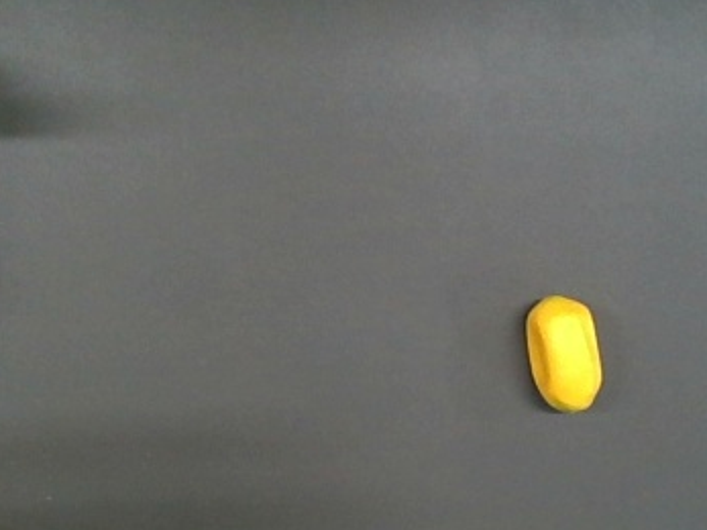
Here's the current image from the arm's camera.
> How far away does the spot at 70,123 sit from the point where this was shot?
roughly 566mm
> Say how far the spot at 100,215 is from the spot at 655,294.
roughly 404mm
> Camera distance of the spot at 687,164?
roughly 557mm
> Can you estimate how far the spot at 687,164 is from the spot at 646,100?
roughly 53mm
